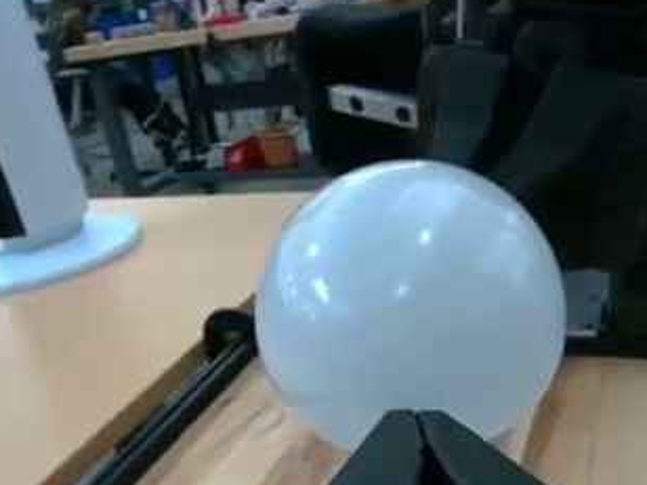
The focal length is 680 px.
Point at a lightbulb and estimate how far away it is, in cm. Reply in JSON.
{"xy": [412, 318], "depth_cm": 11.1}
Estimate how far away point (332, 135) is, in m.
0.26
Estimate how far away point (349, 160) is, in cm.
26.3
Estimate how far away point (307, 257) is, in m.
0.12
